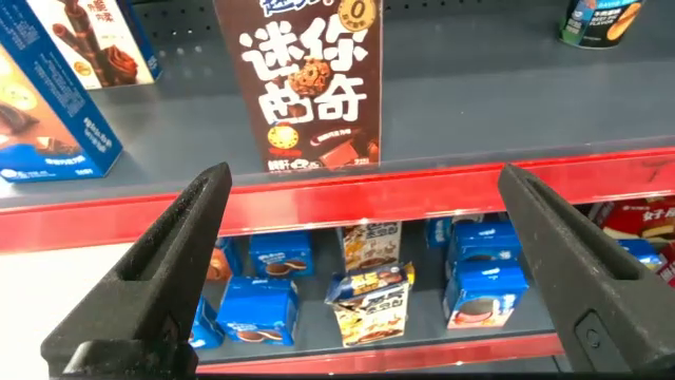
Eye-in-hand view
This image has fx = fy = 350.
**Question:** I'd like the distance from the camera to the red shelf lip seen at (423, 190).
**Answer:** Approximately 264 mm.

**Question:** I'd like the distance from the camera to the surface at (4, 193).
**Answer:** Approximately 279 mm.

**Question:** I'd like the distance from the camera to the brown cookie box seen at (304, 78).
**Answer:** Approximately 218 mm.

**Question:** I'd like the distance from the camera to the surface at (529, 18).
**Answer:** Approximately 420 mm.

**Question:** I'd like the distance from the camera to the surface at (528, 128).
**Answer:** Approximately 284 mm.

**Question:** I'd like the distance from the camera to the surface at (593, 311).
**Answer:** Approximately 77 mm.

